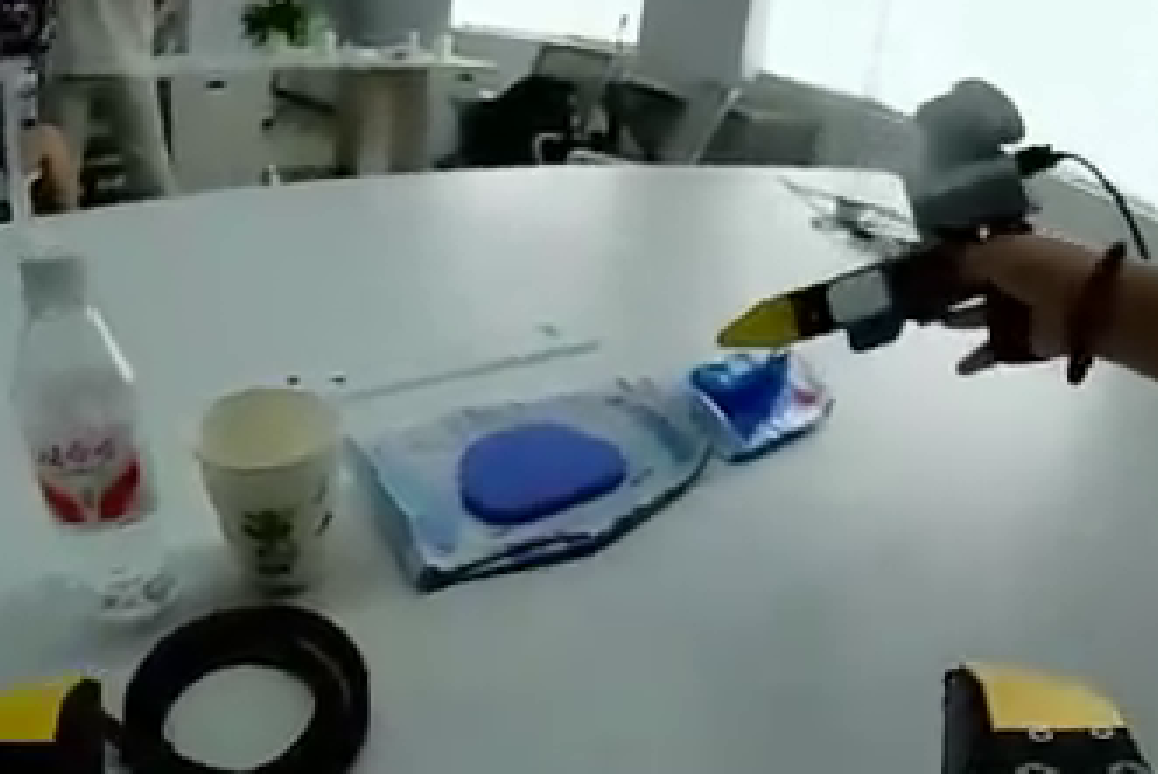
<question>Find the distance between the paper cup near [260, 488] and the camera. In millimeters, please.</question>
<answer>The camera is 303 mm from the paper cup near [260, 488].</answer>
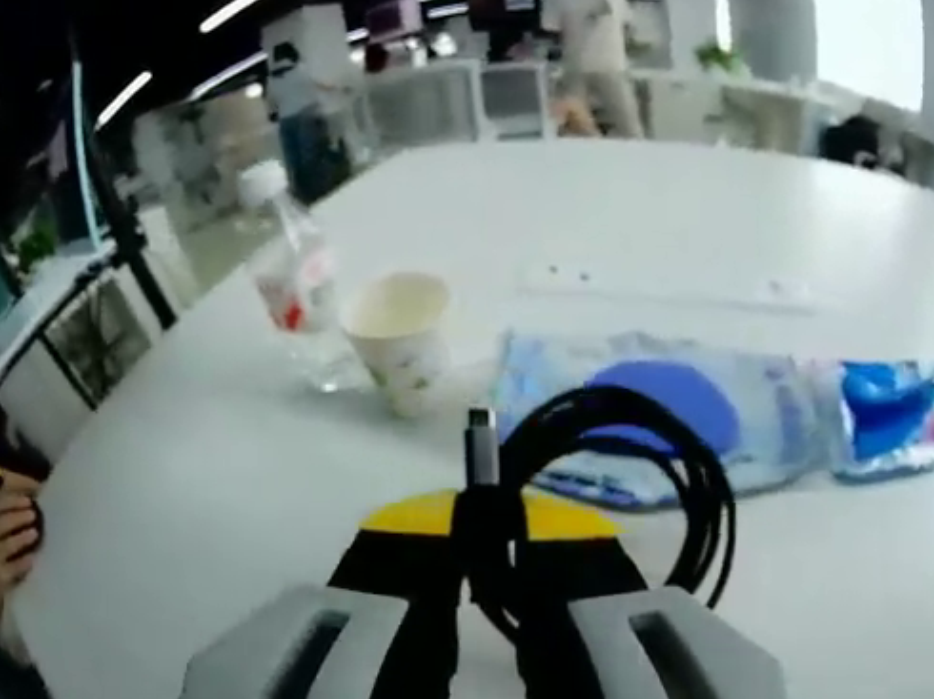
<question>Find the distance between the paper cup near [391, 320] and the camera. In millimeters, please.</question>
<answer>The camera is 267 mm from the paper cup near [391, 320].</answer>
